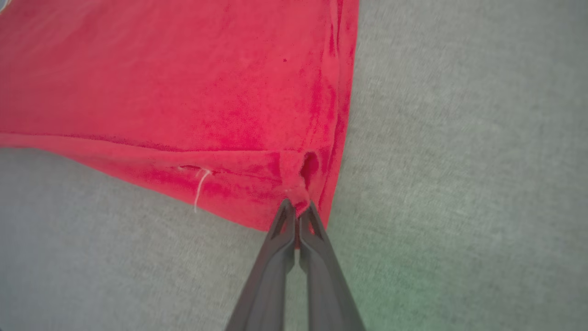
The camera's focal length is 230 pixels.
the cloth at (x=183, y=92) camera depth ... 16 cm
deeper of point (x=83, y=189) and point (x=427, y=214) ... point (x=83, y=189)
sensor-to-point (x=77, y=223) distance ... 15 cm
